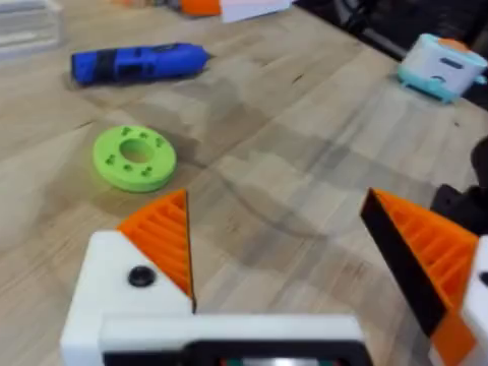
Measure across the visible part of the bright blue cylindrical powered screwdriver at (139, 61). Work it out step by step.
Actual size ≈ 4.5 cm
Edges: (138, 47), (141, 81)
Size in pixels = √((141 - 138)² + (81 - 47)²) = 34 px
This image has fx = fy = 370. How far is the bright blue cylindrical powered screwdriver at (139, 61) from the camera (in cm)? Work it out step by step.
Distance from the camera = focal length · actual size / size in pixels = 370 · 4.5 / 34 = 49.0 cm
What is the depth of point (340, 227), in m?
0.433
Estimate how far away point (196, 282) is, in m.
0.336
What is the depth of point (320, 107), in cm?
61.1
